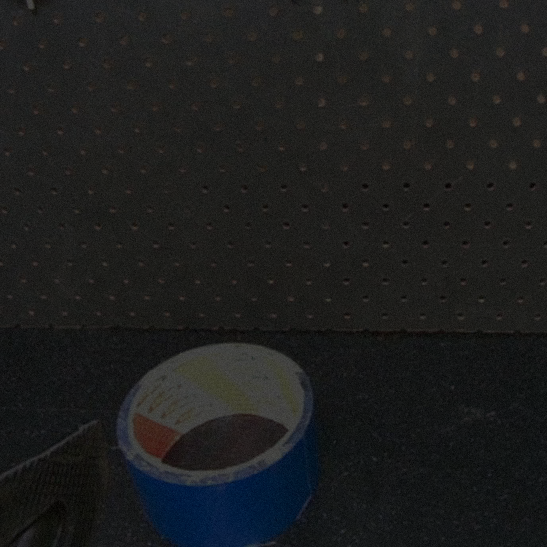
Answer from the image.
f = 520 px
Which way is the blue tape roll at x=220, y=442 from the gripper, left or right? Confirmed: left.
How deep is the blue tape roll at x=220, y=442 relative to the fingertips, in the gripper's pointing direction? About 13 cm along the axis.
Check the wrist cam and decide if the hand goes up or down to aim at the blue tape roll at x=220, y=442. Down in the wrist-cam view.
